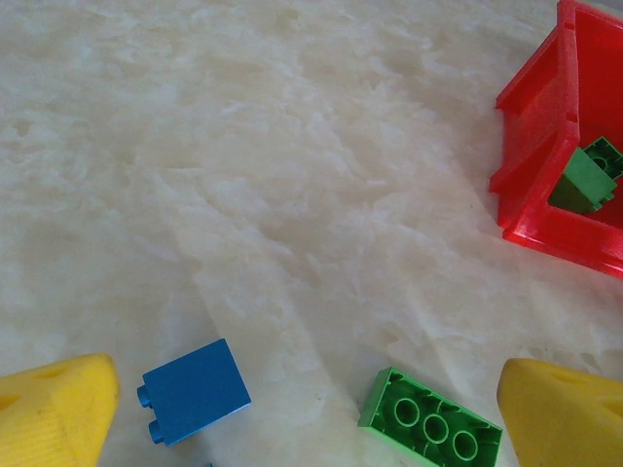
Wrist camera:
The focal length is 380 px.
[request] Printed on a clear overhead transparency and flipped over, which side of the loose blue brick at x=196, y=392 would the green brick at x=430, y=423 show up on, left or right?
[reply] Left.
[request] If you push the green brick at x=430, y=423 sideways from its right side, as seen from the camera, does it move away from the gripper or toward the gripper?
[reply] Toward the gripper.
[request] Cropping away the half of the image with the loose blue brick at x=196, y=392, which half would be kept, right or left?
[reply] Right.
